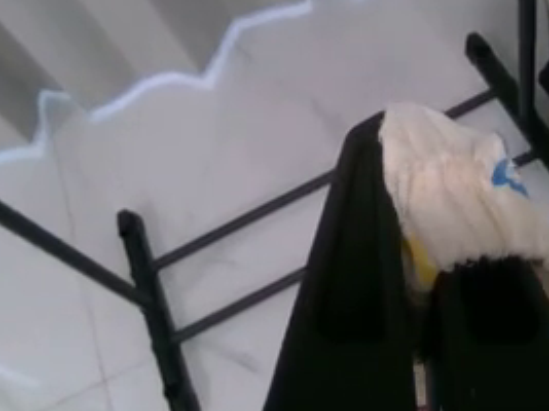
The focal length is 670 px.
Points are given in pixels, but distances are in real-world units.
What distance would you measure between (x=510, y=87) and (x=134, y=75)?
2.524 ft

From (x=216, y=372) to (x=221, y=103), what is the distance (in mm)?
533

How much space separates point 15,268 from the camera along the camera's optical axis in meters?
1.306

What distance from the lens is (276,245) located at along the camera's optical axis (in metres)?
1.168

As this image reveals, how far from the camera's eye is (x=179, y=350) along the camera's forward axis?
1129 millimetres

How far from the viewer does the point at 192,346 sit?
1.132 meters

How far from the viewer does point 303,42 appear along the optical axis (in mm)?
1354

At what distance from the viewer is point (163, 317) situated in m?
1.147

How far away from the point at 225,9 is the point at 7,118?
1.600 ft

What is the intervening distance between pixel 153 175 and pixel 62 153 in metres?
0.223

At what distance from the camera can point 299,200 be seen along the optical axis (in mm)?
1192

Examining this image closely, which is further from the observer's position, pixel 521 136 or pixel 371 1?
pixel 371 1

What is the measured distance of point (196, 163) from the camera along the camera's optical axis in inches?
51.17

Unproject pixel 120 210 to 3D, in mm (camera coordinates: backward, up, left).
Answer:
(-1301, -8, 286)

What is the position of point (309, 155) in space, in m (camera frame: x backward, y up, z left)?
(-1.232, 0.094, -0.069)

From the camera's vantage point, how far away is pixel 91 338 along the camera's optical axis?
3.926 ft

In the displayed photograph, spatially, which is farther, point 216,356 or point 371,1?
point 371,1

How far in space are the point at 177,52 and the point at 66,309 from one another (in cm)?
53.2

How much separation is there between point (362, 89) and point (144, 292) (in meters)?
0.544

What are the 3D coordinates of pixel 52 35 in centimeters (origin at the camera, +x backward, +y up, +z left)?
(-127.2, 32.0, 41.2)
